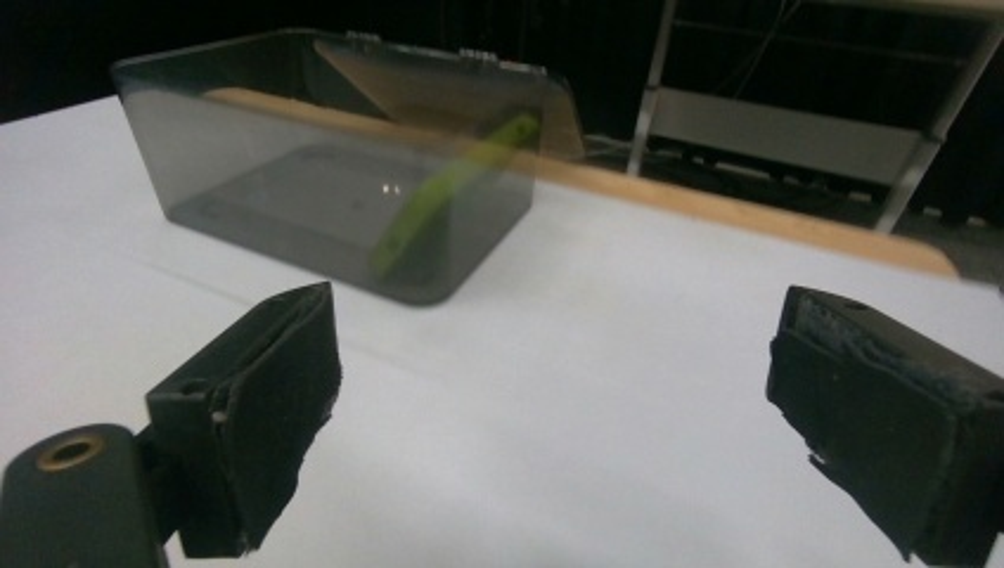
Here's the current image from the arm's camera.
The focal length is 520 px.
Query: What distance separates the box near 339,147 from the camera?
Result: approx. 25.1 cm
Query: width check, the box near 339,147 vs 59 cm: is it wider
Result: no
